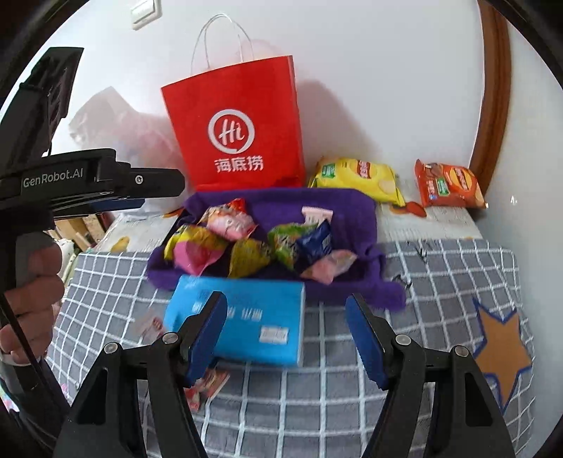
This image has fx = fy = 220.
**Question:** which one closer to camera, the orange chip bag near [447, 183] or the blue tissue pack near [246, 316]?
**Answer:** the blue tissue pack

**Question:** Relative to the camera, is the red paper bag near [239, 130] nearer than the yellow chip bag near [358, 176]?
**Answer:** yes

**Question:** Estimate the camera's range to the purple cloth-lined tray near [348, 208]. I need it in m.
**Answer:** roughly 0.368 metres

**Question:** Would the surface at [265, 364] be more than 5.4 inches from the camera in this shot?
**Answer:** yes

